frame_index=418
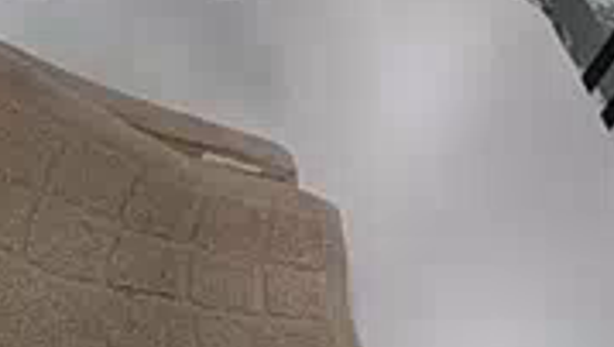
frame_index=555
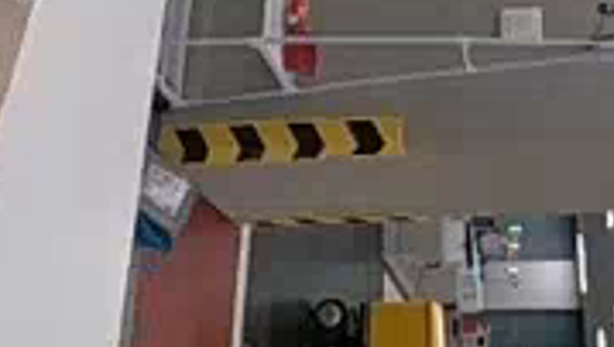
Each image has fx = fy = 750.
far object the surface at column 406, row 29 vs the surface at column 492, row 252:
the surface at column 492, row 252
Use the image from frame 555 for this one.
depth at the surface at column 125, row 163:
58.6 centimetres
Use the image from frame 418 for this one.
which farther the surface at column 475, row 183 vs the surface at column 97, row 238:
the surface at column 475, row 183
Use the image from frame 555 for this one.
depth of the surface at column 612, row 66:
214.4 centimetres
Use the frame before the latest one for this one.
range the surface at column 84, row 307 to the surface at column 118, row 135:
6.7 centimetres
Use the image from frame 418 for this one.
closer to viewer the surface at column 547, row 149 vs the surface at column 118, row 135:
the surface at column 118, row 135
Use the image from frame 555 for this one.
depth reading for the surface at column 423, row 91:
228.5 centimetres
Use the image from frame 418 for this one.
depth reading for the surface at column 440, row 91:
56.2 centimetres
